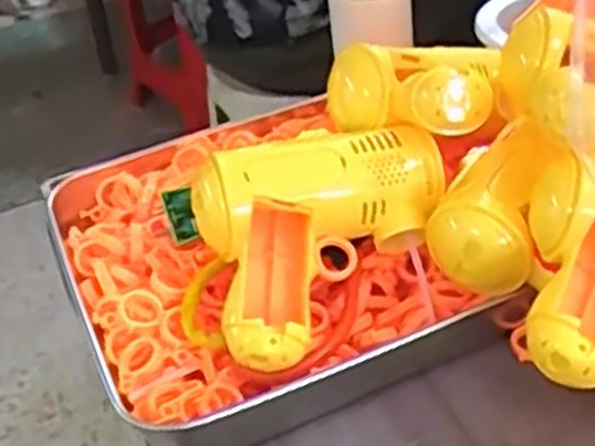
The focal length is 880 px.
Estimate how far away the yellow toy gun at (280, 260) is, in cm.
46.5
